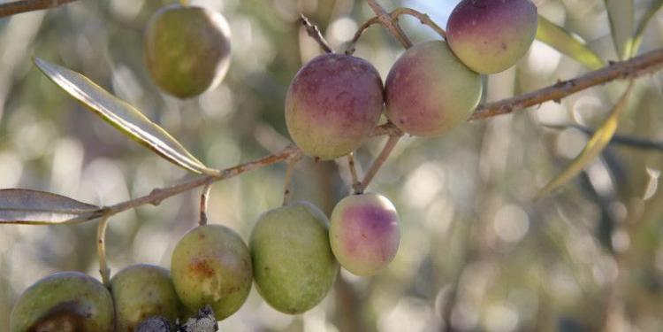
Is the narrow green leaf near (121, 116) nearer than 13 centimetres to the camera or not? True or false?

false

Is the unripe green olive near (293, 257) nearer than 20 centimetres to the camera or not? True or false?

false

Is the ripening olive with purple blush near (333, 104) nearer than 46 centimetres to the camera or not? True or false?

true

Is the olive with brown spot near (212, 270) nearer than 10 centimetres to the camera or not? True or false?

false

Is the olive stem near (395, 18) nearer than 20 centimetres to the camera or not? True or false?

false

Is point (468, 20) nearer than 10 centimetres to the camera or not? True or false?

false

